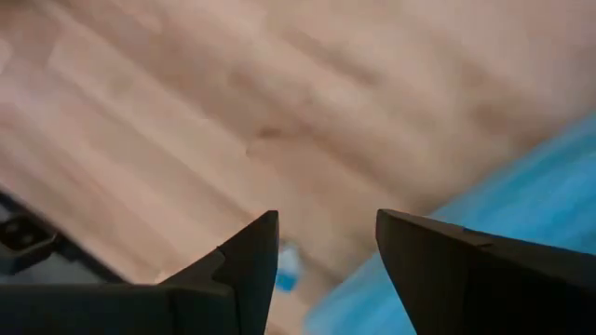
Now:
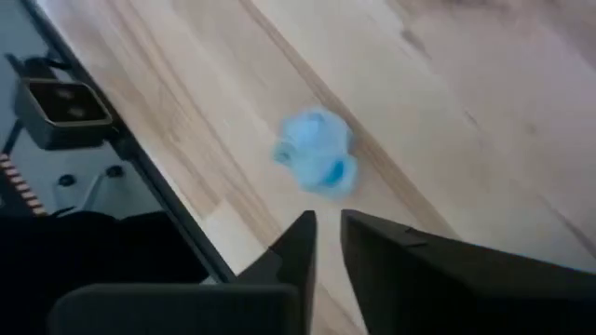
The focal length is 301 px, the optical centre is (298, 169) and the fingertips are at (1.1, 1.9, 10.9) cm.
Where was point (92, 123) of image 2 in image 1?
[40, 244]
